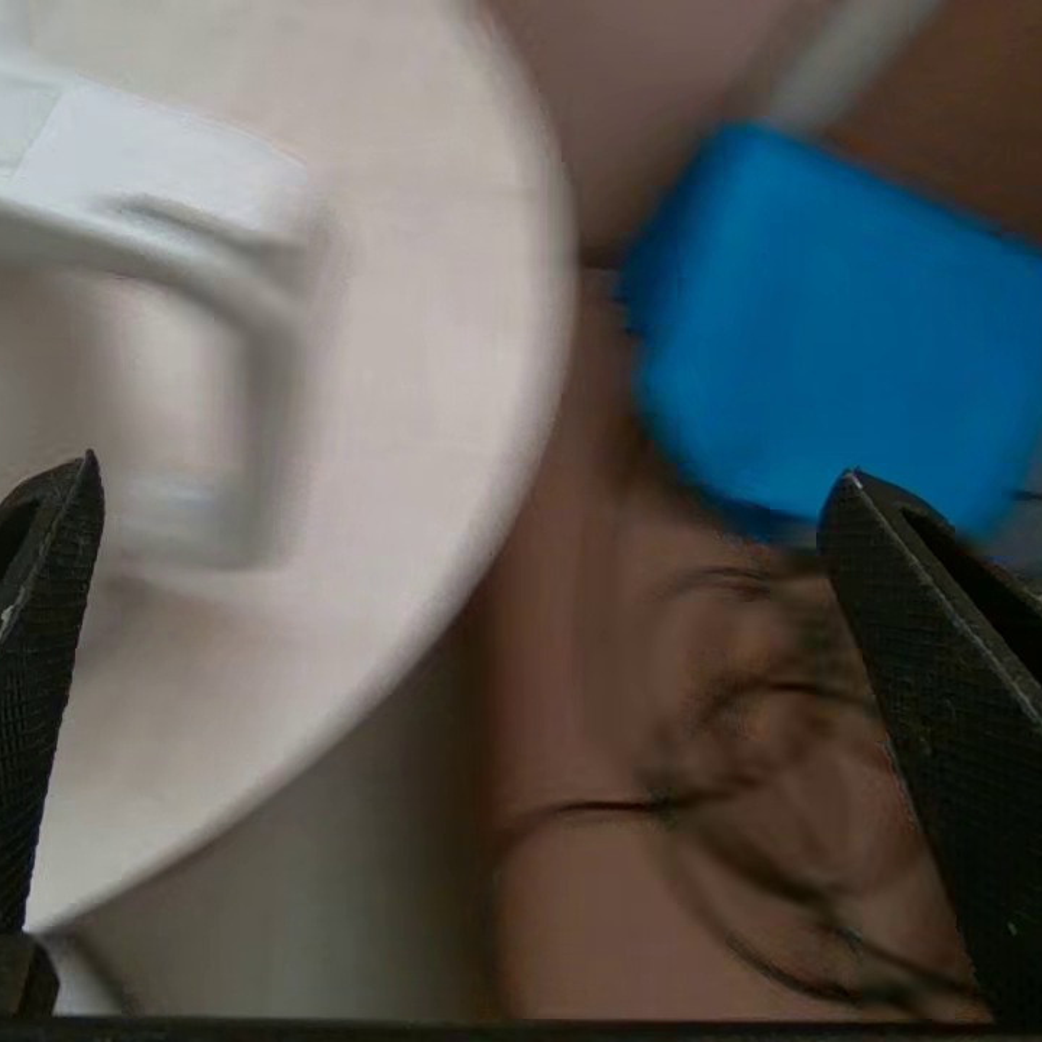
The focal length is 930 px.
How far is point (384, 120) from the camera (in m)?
0.400
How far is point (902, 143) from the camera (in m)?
0.643
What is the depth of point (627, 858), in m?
0.571
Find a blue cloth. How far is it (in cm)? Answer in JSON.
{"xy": [858, 327], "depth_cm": 61.8}
